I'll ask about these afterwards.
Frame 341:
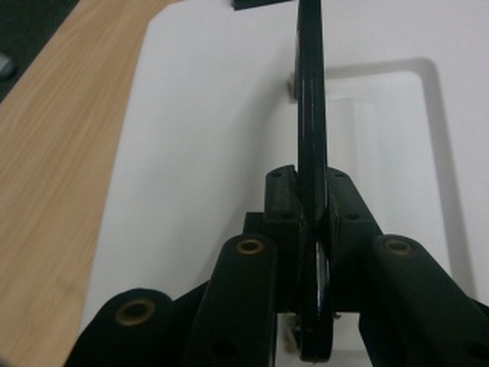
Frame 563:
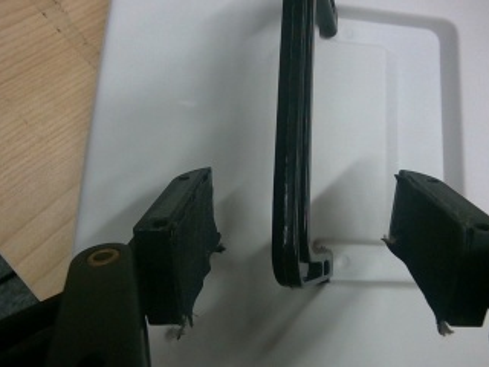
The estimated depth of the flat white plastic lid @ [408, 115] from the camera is 5.5 inches.
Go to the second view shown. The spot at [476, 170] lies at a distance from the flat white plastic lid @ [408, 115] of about 1.5 inches.
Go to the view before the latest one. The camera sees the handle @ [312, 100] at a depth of 3.9 inches.
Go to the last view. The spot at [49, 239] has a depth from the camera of 5.8 inches.
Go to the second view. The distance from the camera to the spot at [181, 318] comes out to 3.0 inches.
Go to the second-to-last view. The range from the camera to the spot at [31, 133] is 15.5 inches.
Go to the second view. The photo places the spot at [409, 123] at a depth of 5.5 inches.
